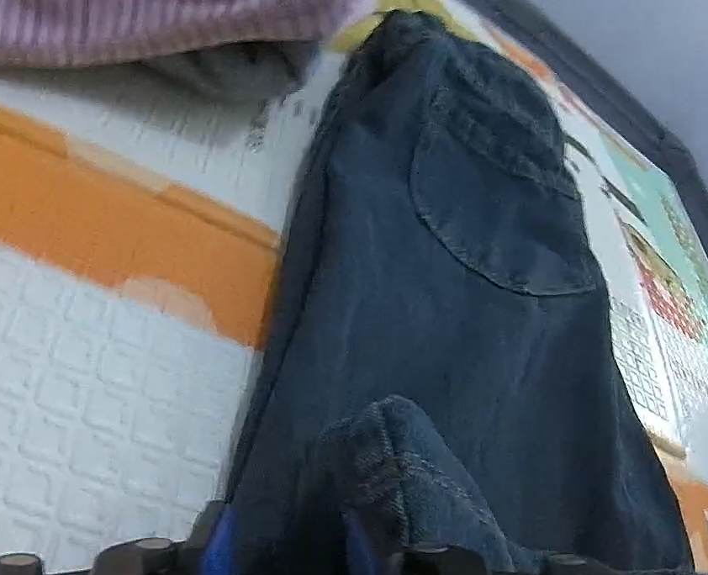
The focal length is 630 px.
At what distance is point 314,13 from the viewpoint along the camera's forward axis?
25.0 cm

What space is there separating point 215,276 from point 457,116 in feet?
0.711

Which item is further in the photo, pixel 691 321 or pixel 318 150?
pixel 691 321

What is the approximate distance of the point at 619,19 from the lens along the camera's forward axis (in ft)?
5.313

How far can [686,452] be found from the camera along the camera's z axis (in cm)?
44.7

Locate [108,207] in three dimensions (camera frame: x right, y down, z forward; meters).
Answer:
(-0.095, -0.033, 0.233)

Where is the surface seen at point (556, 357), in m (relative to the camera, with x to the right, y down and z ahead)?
(0.107, 0.035, 0.323)

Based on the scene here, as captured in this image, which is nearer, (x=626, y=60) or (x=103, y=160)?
(x=103, y=160)

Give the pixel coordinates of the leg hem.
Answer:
(375,444)

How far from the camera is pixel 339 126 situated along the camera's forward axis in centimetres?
33.8

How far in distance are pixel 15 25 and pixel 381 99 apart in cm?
20.2

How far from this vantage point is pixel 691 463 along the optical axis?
1.460 ft

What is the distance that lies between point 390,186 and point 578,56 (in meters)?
1.549

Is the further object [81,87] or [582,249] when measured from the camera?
[582,249]

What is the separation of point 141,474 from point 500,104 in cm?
33.9

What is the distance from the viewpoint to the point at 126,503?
0.577 ft

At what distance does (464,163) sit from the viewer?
1.267 ft

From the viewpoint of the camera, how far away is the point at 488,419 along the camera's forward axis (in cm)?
27.3
